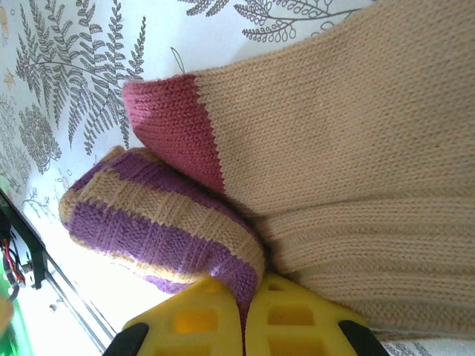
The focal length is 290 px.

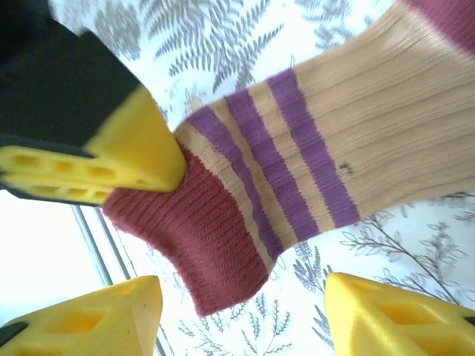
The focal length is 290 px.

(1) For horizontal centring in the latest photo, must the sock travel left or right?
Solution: left
